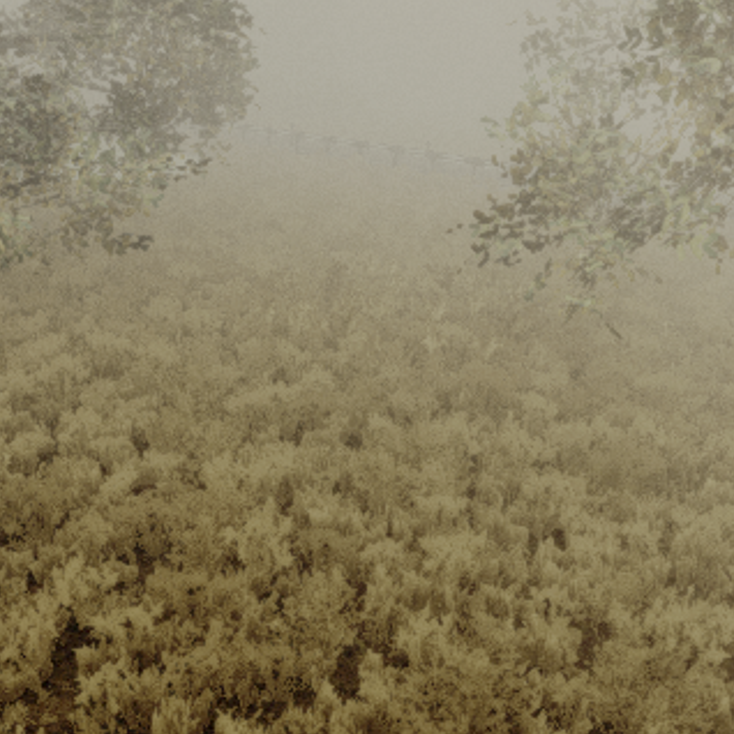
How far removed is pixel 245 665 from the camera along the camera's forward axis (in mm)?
4898

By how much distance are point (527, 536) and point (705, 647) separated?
1687 mm

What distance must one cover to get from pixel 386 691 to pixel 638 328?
8.90m

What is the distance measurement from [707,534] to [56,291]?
9782 millimetres

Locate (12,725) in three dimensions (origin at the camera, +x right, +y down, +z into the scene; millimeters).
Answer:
(-2277, 2300, 4690)

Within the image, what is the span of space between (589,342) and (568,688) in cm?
715

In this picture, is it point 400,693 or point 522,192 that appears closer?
point 400,693

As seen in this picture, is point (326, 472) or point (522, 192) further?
point (522, 192)

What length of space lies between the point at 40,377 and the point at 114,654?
4.41m

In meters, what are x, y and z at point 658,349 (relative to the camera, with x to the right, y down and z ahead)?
(4.57, -0.28, 11.72)

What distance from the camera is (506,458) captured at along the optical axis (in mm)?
7920

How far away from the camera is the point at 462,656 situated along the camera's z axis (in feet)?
16.4

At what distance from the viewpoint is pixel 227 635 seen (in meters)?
4.99

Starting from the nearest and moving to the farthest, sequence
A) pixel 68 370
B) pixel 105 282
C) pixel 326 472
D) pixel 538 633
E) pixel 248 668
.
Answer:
pixel 248 668 < pixel 538 633 < pixel 326 472 < pixel 68 370 < pixel 105 282

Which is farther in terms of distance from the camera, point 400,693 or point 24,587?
point 24,587

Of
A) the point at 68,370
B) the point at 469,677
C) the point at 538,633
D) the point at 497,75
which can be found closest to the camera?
the point at 469,677

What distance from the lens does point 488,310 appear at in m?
12.7

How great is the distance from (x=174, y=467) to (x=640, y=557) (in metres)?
4.46

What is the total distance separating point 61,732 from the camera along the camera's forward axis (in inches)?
184

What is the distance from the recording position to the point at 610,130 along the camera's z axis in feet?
35.4

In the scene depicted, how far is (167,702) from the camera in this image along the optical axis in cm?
459

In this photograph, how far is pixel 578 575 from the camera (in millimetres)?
6044
